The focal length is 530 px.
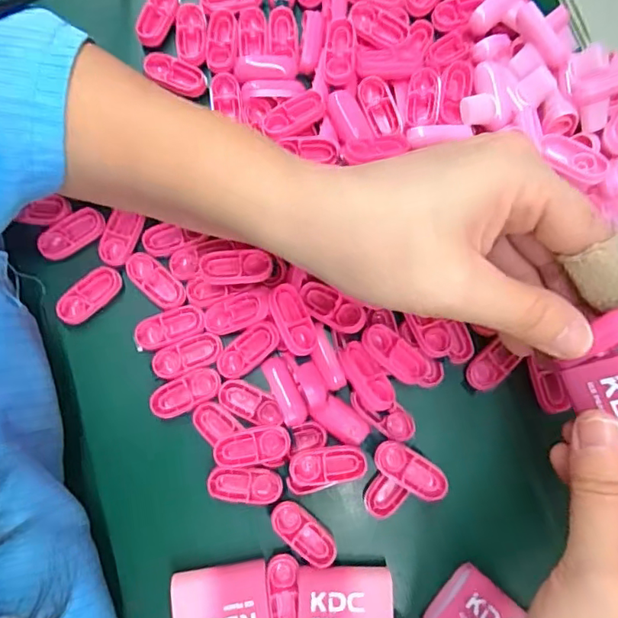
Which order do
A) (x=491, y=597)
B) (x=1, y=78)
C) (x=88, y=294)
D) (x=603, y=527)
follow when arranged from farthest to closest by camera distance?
(x=88, y=294)
(x=491, y=597)
(x=1, y=78)
(x=603, y=527)

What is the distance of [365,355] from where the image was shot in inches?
9.72

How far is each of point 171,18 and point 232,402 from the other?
0.679 ft

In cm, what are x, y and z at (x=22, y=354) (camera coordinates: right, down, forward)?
(-11.7, 1.9, 21.6)

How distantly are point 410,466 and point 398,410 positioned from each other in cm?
2.7

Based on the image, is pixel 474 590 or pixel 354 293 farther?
pixel 474 590

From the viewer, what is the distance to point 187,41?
28.9cm

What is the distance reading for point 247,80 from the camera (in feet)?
0.898

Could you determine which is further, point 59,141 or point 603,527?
point 59,141

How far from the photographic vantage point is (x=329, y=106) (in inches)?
10.35

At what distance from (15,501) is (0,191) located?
4.79 inches

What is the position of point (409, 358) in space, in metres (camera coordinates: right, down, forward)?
(0.046, 0.023, 0.245)

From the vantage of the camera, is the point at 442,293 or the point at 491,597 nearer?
the point at 442,293

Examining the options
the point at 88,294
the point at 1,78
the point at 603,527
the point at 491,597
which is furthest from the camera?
the point at 88,294

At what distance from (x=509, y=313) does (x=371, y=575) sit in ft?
0.455

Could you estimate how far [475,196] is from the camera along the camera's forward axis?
0.164m

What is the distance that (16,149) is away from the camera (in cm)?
20.4

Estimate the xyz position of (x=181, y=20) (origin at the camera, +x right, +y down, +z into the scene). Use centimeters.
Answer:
(-6.9, -15.6, 28.6)

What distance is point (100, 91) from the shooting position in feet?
0.666

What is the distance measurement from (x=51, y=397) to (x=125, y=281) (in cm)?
6.7

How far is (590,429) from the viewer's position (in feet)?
0.581

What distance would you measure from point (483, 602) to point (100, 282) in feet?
0.756

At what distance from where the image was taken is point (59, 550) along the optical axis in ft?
0.670
